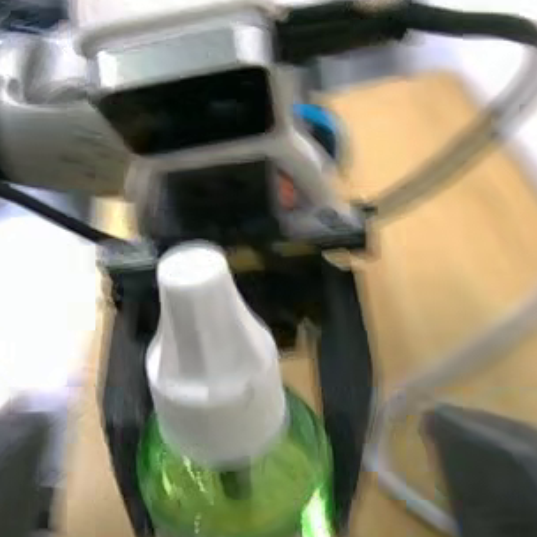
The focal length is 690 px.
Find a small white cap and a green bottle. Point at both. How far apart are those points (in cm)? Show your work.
Small white cap: at (212, 354), depth: about 11.1 cm
Green bottle: at (221, 447), depth: about 12.4 cm
Offset in the image plane: about 1.7 cm
Depth offset = 12.4 - 11.1 = 1.3 cm
Straight-line distance = sqrt(offset in the image plane^2 + depth offset^2) = sqrt(1.7^2 + 1.3^2) = 2.1 cm
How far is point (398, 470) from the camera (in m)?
0.309
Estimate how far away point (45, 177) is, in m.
0.288
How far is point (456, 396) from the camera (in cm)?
33.1
